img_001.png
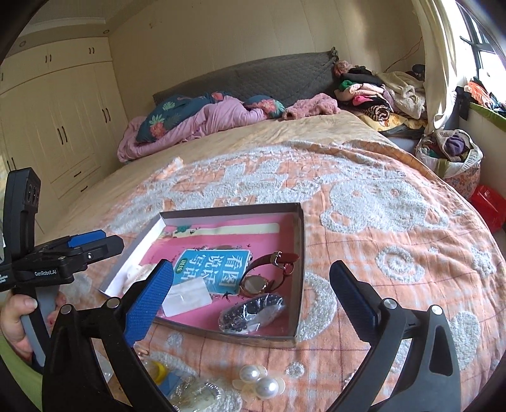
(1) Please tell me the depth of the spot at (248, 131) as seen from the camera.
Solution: Looking through the camera, the spot at (248, 131) is about 116.5 cm away.
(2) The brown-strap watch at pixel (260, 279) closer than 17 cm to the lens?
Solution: No
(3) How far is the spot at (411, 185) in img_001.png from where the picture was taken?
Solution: Relative to the camera, the spot at (411, 185) in img_001.png sits at a depth of 32.1 cm.
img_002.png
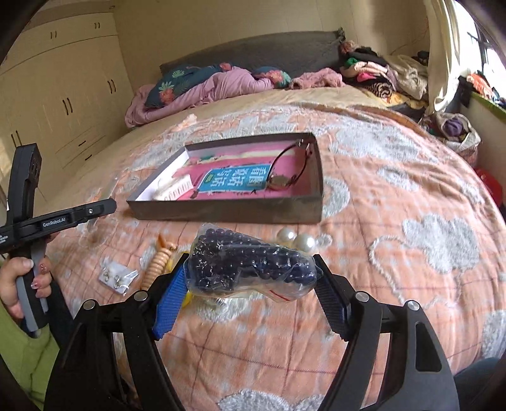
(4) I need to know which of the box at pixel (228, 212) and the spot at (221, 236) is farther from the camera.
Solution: Of the box at pixel (228, 212) and the spot at (221, 236), the one with the larger depth is the box at pixel (228, 212).
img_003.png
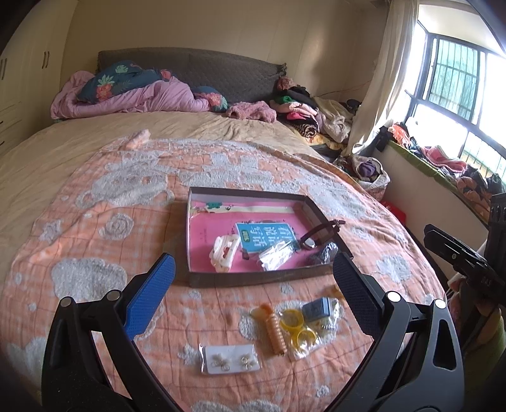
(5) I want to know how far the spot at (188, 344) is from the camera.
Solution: Seen from the camera, the spot at (188, 344) lies at a depth of 18.6 cm.
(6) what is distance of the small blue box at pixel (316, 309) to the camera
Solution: Relative to the camera, the small blue box at pixel (316, 309) sits at a depth of 24.4 cm.
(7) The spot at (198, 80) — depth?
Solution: The distance between the lens and the spot at (198, 80) is 166.0 cm.
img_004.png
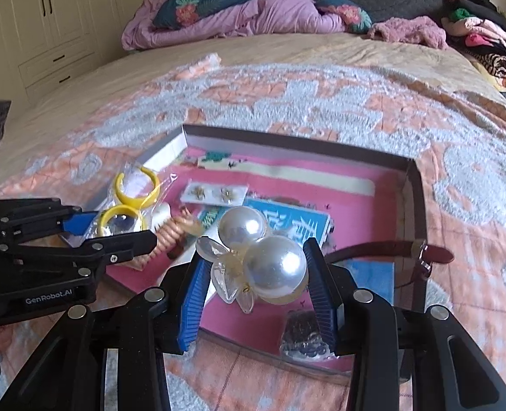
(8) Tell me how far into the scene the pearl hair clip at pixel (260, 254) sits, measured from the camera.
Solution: The distance between the camera and the pearl hair clip at pixel (260, 254) comes out to 9.4 cm.
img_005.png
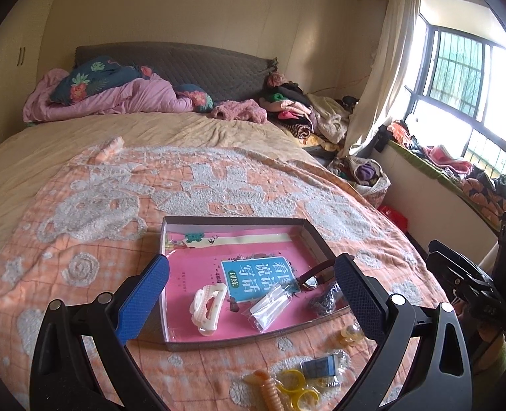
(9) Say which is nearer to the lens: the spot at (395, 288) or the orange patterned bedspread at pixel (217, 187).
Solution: Of the two, the spot at (395, 288) and the orange patterned bedspread at pixel (217, 187), the one nearest the camera is the spot at (395, 288).
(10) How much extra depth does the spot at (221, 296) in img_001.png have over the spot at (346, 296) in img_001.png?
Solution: Relative to the camera, the spot at (221, 296) in img_001.png is deeper than the spot at (346, 296) in img_001.png by 15.3 cm.
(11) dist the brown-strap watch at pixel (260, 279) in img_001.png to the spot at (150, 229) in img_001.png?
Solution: The straight-line distance between the brown-strap watch at pixel (260, 279) in img_001.png and the spot at (150, 229) in img_001.png is 26.2 cm.
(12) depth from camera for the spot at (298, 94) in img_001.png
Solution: The distance between the lens and the spot at (298, 94) in img_001.png is 163.1 cm.
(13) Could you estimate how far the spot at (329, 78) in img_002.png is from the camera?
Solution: From the look of it, the spot at (329, 78) in img_002.png is 110.4 cm from the camera.
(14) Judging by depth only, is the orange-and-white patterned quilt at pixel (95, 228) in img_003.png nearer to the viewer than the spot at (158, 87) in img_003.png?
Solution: Yes
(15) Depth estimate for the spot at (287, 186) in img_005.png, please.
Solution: The spot at (287, 186) in img_005.png sits 65.3 cm from the camera.
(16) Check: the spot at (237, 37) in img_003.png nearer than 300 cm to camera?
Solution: Yes
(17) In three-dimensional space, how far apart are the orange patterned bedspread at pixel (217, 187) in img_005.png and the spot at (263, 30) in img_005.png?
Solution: From the orange patterned bedspread at pixel (217, 187) in img_005.png to the spot at (263, 30) in img_005.png it is 215.7 cm.
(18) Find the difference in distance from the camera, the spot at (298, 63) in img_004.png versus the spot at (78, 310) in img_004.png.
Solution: The camera's distance to the spot at (298, 63) in img_004.png is greater than its distance to the spot at (78, 310) in img_004.png by 60.8 cm.
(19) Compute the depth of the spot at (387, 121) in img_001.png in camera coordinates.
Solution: The estimated depth of the spot at (387, 121) in img_001.png from the camera is 108.1 cm.
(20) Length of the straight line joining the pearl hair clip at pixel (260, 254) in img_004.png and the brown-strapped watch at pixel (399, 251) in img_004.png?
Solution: A straight line from the pearl hair clip at pixel (260, 254) in img_004.png to the brown-strapped watch at pixel (399, 251) in img_004.png would be 9.8 cm long.
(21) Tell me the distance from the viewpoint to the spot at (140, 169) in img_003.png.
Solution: The z-distance from the camera to the spot at (140, 169) in img_003.png is 48.9 cm.
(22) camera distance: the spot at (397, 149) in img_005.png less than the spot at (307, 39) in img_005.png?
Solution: Yes
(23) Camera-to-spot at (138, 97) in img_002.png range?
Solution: The camera sees the spot at (138, 97) in img_002.png at a depth of 140.7 cm.
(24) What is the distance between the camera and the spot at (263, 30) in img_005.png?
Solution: Seen from the camera, the spot at (263, 30) in img_005.png lies at a depth of 161.4 cm.
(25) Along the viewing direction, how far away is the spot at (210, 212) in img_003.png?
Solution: From the lens, the spot at (210, 212) in img_003.png is about 41.4 cm away.
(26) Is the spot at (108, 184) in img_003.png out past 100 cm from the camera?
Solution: No
